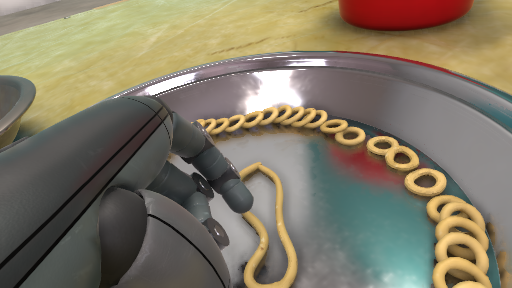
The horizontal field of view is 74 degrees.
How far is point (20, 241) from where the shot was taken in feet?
0.20

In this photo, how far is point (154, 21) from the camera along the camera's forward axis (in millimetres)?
817

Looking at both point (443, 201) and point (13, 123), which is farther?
point (13, 123)

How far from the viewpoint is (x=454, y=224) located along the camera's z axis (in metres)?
0.21

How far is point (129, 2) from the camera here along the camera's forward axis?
108.1cm

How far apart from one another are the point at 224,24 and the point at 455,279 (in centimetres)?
63.1

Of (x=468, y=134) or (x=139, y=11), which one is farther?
(x=139, y=11)

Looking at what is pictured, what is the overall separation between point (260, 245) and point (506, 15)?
52.5cm

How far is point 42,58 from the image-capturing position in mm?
710

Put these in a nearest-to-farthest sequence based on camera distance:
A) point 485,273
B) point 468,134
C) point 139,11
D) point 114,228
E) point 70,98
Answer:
point 114,228, point 485,273, point 468,134, point 70,98, point 139,11

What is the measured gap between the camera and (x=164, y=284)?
0.276ft

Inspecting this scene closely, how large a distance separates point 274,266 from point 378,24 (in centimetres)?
43.4

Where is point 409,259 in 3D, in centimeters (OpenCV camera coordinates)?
(9.3, 7.0, 20.4)

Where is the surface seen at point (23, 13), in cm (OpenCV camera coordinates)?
(-86.5, -48.5, 125.8)

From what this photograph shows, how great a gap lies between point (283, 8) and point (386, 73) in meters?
0.47

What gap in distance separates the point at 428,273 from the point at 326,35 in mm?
437

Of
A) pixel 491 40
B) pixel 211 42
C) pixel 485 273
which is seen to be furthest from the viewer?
pixel 211 42

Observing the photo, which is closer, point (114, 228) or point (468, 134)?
point (114, 228)

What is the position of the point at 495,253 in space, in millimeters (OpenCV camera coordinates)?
(141, 64, 199)

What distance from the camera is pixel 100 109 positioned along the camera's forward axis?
110mm

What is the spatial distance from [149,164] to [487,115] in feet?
0.80

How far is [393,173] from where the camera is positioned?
0.872ft

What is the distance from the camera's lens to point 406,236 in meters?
0.22
